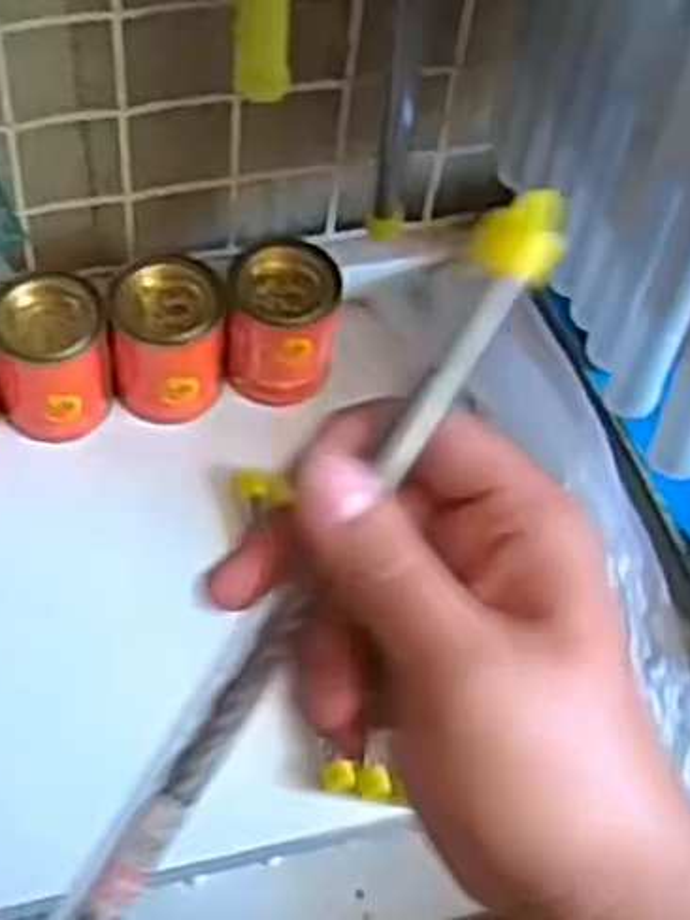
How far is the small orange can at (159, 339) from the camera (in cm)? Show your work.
Edges: (166, 255), (166, 424)
Physical size ≈ 8.3 cm
Size in pixels = 424 − 255 = 169 px
Focal length ≈ 1260 px
Distance from the camera = focal length × physical size ÷ size in pixels = 1260 × 8.3 ÷ 169 = 61.9 cm
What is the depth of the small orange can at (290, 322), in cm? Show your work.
Edges: (283, 238), (283, 405)
Physical size ≈ 8.3 cm
Size in pixels = 405 − 238 = 167 px
Distance from the camera = focal length × physical size ÷ size in pixels = 1260 × 8.3 ÷ 167 = 62.6 cm
